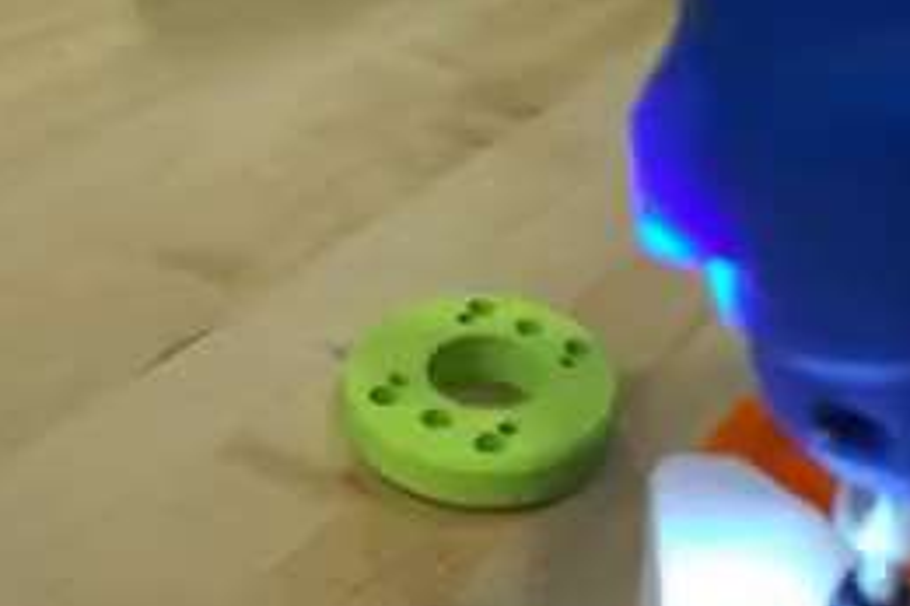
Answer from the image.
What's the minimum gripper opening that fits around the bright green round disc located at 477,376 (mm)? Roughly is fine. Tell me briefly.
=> Just about 84 millimetres.
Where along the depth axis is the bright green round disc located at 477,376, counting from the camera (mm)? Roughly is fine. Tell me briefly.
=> About 426 millimetres.
